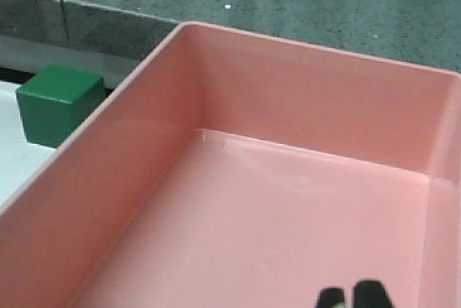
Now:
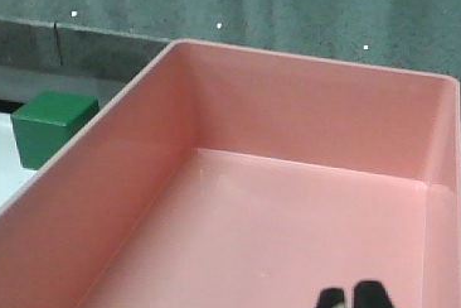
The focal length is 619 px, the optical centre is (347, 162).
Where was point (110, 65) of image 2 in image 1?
[117, 41]
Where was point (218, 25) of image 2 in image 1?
[227, 6]
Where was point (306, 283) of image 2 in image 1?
[306, 277]
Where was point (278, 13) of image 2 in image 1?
out of view
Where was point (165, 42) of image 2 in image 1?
[173, 23]
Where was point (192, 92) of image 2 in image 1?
[198, 75]
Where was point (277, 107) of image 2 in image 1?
[284, 95]
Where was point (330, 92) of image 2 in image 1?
[338, 83]
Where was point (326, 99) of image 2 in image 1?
[334, 89]
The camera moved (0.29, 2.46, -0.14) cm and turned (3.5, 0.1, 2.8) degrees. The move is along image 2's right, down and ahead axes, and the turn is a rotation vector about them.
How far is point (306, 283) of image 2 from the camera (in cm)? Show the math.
In image 1: (306, 277)
Lens distortion: small
Corrected for the turn = (306, 277) rotated by (-3.5, -0.1, -2.8) degrees = (311, 319)
Shift in y = 319 - 283 = 36 px
Pixels from centre = 319 - 162 = 157 px
Depth = (focal length * move down - pixels from centre * move ahead) / shift = (619 * 2.46 - 157 * (-0.14)) / 36 = (1522.74 - (-21.98)) / 36 = 1544.72 / 36 = 42.9 cm
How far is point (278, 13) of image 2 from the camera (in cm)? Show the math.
In image 1: out of view, so can't triangulate
Estimated depth ~ 62.5 cm
